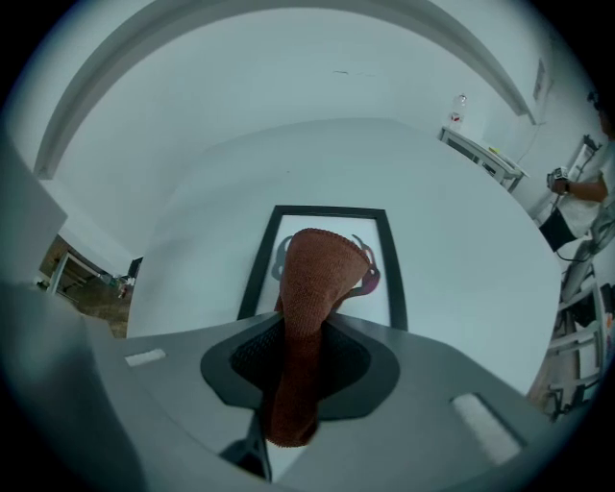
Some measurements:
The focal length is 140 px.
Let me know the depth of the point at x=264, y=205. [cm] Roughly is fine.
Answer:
24 cm
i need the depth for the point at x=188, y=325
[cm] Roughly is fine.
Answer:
14 cm
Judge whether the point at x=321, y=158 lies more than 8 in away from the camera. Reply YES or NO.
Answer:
YES
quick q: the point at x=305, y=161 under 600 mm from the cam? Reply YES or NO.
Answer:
YES
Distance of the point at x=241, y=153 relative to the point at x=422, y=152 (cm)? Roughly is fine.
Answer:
59 cm
